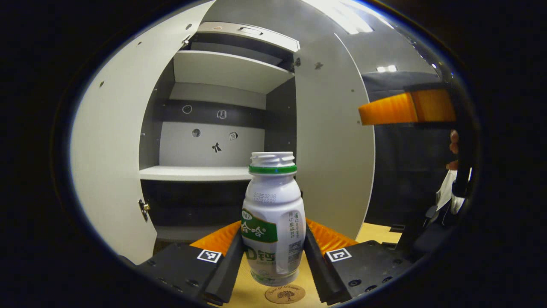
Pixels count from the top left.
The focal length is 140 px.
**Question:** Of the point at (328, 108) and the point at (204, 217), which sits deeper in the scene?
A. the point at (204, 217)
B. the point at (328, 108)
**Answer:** A

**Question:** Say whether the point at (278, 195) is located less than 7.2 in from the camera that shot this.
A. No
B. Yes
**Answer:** B

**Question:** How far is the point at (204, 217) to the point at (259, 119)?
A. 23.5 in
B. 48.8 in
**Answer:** A

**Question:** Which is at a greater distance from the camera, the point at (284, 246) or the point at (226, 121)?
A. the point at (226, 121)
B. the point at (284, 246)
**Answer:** A

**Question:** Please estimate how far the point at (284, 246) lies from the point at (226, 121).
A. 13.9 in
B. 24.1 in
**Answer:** B

